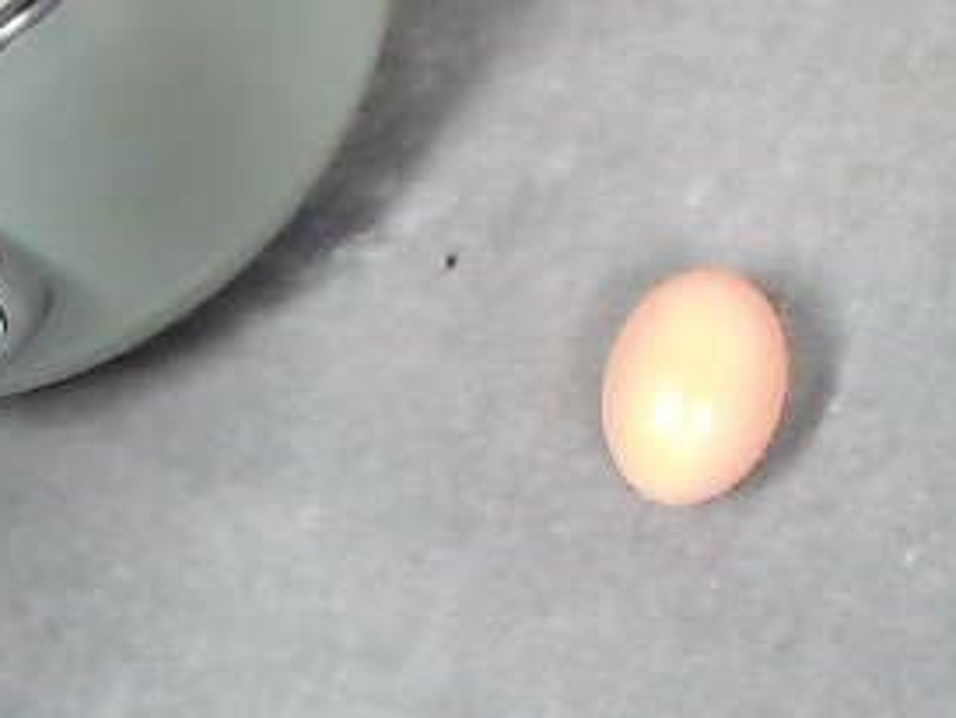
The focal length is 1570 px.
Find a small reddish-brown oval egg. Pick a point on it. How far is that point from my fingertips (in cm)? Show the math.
Where the fingertips would meet: at (513, 579), depth ≈ 13.4 cm
Small reddish-brown oval egg: at (695, 390), depth ≈ 36.4 cm
Forward = object depth − fingertip depth = 36.4 − 13.4 = 23.0 cm
Right of the fingertips ≈ 4.2 cm
Down from the fingertips ≈ 0.1 cm
Total distance = √(forward² + right² + down²) = √(23.0² + 4.2² + 0.1²) = 23.4 cm
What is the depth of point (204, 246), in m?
0.403
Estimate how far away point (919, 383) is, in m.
0.389
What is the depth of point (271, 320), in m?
0.437
